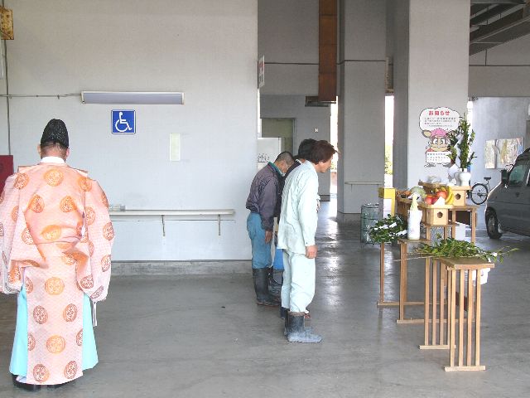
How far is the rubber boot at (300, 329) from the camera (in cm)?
577.6
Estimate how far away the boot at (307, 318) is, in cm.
598.2
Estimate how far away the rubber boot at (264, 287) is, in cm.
712.8
